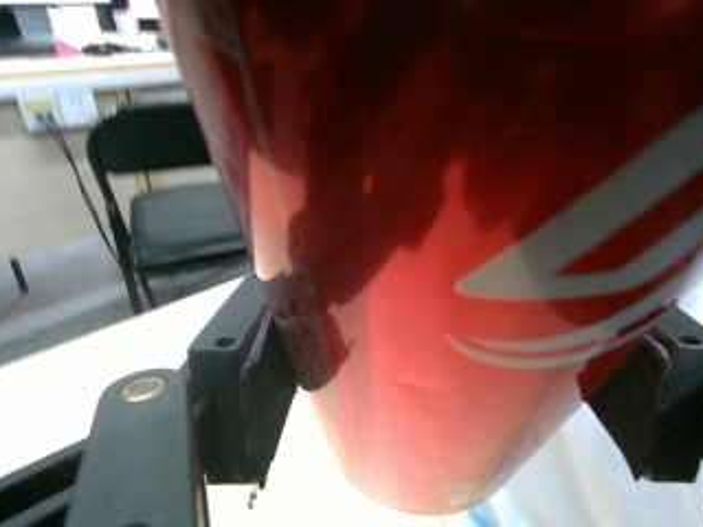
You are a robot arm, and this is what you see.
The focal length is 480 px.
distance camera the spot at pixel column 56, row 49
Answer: The spot at pixel column 56, row 49 sits about 62.6 in away.
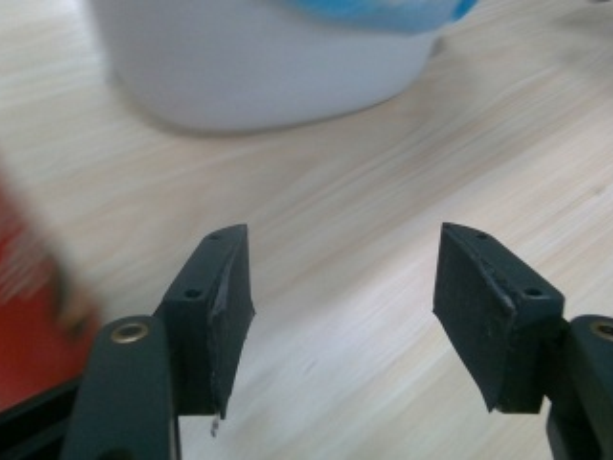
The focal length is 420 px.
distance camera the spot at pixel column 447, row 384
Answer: The spot at pixel column 447, row 384 sits about 5.9 in away.
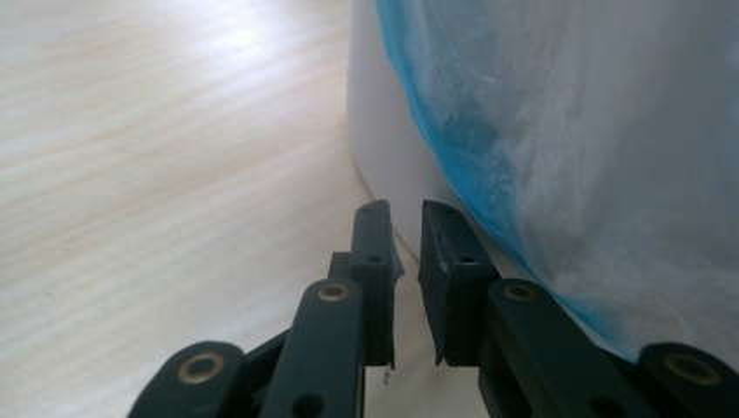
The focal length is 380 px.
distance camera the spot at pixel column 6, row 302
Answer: The spot at pixel column 6, row 302 sits about 4.8 in away.
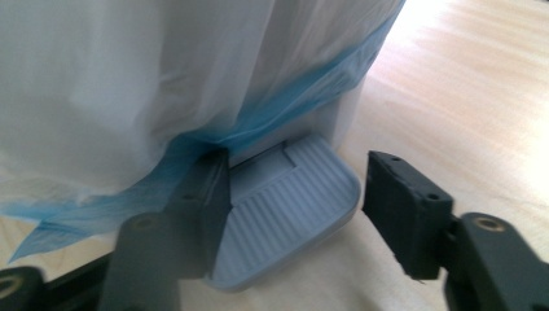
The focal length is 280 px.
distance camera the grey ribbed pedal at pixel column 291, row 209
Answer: The grey ribbed pedal at pixel column 291, row 209 sits about 3.9 in away.
